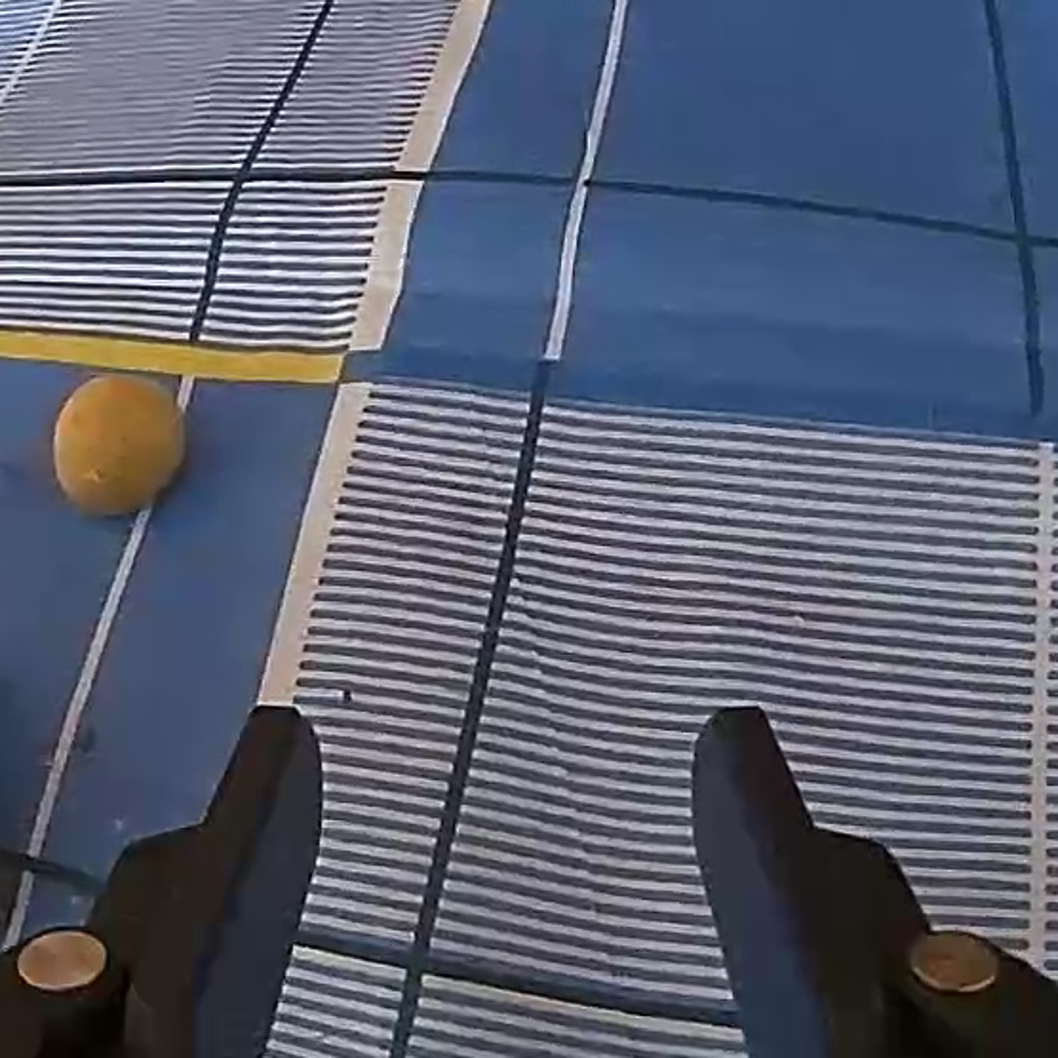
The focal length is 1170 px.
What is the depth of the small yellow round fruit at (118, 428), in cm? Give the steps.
Physical span ≈ 2.7 cm
Edge pixels: (118, 375), (118, 514)
Span in the image = 514 − 375 = 139 px
Distance from the camera = focal length × physical span ÷ span in the image = 1170 × 2.7 ÷ 139 = 22.7 cm
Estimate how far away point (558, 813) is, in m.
0.182
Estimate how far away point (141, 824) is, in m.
0.192
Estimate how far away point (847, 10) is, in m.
0.265
